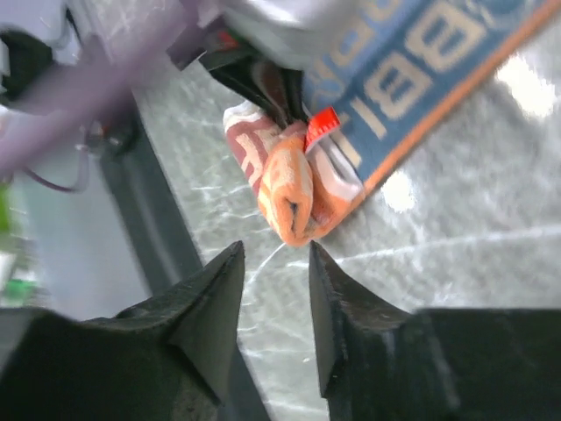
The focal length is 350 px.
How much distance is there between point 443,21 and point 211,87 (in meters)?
0.233

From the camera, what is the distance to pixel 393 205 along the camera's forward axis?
0.247 m

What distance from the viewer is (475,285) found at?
21.6 cm

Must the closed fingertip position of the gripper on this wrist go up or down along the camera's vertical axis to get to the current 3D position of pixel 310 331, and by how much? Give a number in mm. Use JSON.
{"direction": "down", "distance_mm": 88}

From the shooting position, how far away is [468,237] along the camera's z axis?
21.8 cm

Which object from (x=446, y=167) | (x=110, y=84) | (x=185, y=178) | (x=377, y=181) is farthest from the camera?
(x=110, y=84)

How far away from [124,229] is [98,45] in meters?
0.281

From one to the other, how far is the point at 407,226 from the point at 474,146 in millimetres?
67

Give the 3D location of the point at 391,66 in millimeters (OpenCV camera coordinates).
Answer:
(72, -99, 238)

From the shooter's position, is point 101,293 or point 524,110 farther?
point 101,293

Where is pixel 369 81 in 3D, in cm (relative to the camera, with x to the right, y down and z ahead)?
(5.9, -9.2, 24.9)

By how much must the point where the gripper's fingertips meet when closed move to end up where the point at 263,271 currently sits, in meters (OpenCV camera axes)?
(-0.017, 0.041, 0.178)

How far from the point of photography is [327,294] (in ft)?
0.295

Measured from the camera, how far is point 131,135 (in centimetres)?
45.9

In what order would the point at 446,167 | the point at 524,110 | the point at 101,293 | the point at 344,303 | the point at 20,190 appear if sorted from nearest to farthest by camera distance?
the point at 344,303 < the point at 524,110 < the point at 446,167 < the point at 101,293 < the point at 20,190

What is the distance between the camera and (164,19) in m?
0.415

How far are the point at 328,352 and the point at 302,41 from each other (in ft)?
0.334

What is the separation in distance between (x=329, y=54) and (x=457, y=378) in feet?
0.902

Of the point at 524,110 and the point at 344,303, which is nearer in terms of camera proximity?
the point at 344,303

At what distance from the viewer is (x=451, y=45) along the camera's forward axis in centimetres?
21.2

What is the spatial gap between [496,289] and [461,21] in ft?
0.545

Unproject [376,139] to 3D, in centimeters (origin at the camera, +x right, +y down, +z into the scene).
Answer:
(6.4, -5.0, 24.6)

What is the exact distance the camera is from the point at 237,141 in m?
0.288

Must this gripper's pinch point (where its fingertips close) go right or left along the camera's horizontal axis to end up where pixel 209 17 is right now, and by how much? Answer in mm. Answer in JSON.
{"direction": "left", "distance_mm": 30}

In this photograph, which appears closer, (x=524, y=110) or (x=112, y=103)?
(x=524, y=110)

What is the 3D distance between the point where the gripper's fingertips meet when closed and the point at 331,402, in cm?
7.9

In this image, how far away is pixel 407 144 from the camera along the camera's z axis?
0.768ft
